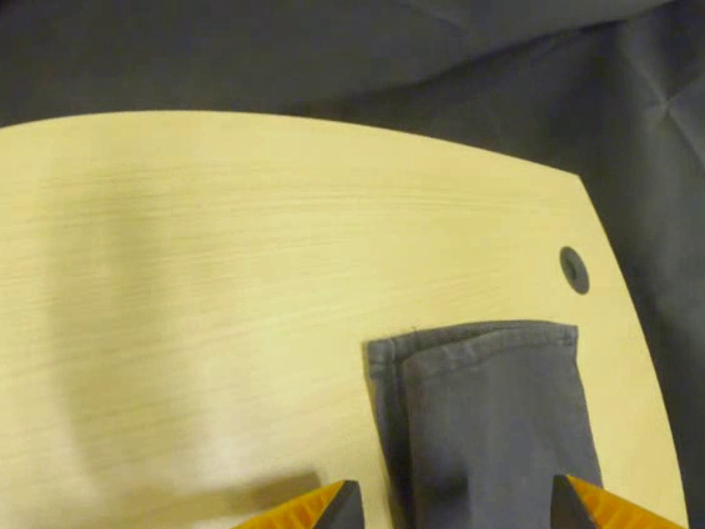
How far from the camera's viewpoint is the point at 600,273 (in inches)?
16.55

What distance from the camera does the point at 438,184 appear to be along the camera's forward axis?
32.1 cm

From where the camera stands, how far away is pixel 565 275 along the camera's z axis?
0.37 m

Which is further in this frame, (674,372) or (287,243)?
(674,372)

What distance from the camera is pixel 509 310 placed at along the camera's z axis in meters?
0.30

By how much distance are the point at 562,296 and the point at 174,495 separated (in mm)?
372

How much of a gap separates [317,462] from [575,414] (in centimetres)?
22.6

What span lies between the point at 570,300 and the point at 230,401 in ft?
1.11

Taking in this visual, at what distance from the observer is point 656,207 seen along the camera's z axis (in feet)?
1.78

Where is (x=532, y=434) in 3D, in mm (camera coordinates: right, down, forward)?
(122, 136, 232)

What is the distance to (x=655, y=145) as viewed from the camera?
0.55 metres

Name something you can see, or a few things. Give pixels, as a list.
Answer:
- table [151,270]

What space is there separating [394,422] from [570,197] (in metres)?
0.42

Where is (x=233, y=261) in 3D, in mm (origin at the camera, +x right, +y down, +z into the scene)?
(-63, -3, 205)

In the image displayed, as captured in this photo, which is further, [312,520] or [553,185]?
[553,185]

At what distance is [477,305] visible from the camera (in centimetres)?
28.4

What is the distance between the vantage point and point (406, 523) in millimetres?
179

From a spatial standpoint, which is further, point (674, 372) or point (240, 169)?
point (674, 372)
